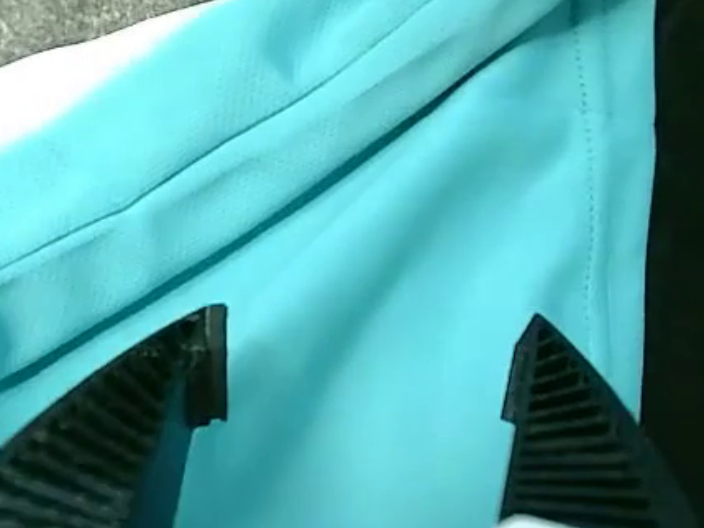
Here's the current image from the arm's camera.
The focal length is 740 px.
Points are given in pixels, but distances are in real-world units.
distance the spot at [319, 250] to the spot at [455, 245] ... 0.029 meters.
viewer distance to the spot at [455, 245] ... 0.158 meters.
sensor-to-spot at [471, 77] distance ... 0.155 meters.
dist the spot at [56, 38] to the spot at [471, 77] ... 0.086 meters.
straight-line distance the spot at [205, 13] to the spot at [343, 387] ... 0.082 meters.
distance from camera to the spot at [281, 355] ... 0.148 meters.
